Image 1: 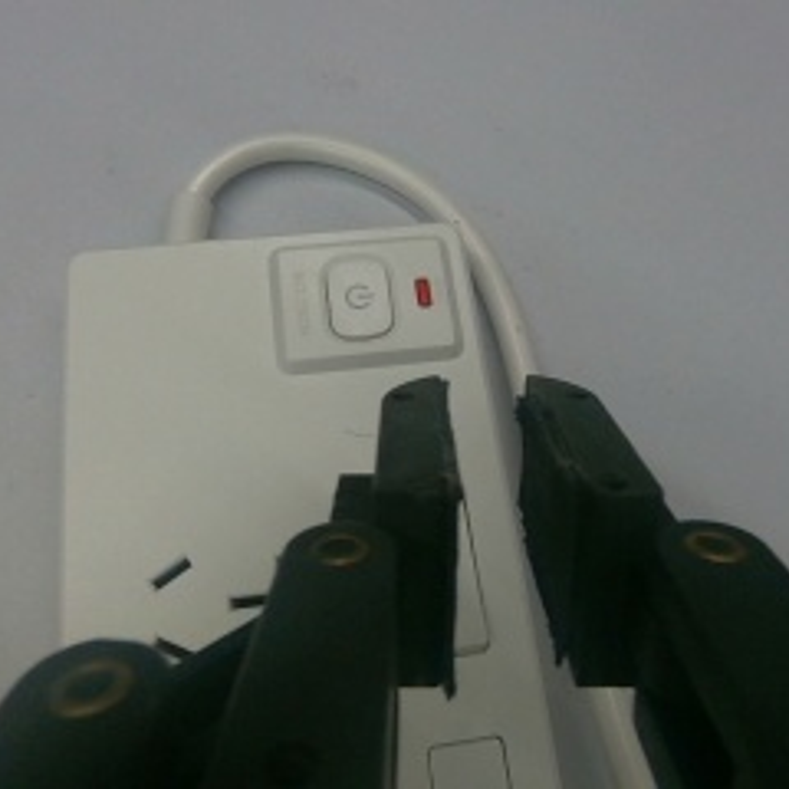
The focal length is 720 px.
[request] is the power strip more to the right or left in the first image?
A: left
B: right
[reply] A
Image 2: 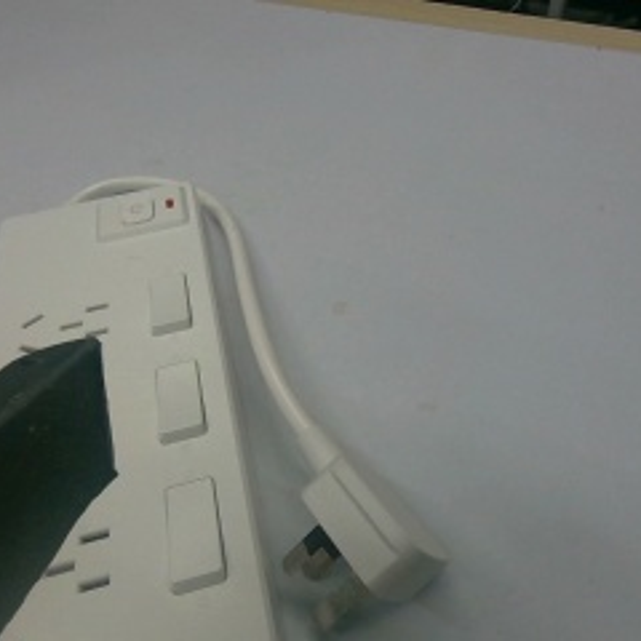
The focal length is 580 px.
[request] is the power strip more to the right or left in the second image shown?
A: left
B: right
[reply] A
